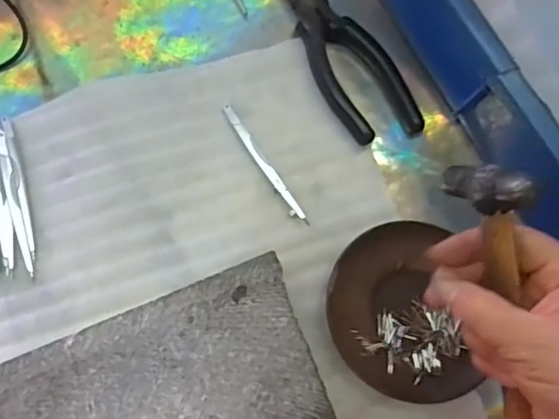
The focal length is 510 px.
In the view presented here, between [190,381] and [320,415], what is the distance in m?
0.07

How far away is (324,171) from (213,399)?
18.2 centimetres

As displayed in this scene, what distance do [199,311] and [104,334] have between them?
0.179ft

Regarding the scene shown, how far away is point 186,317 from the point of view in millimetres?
285

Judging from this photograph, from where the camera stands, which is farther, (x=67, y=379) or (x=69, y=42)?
(x=69, y=42)

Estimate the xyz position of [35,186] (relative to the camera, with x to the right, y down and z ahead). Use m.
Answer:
(-0.172, -0.016, 0.342)

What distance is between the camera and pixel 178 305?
0.29 m

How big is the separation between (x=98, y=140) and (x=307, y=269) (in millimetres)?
174

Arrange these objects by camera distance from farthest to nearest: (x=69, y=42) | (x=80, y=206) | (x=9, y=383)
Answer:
(x=69, y=42), (x=80, y=206), (x=9, y=383)

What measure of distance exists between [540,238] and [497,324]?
0.06 m

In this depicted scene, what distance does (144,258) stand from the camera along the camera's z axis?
34.6 centimetres

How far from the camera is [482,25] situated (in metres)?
0.34

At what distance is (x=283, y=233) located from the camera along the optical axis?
1.197ft

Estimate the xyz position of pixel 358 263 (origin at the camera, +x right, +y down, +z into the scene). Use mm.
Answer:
(53, 37, 360)

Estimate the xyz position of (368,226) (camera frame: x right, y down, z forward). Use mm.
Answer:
(59, 12, 364)

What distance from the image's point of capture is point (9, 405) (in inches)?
10.12

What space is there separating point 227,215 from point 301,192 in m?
0.06

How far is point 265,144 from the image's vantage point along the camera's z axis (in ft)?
1.25

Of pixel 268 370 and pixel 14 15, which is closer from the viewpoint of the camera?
pixel 268 370

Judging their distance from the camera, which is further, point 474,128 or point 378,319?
point 474,128

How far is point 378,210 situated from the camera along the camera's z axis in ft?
1.22

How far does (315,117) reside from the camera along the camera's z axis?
39.5 cm

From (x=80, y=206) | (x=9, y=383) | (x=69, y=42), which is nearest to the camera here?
(x=9, y=383)
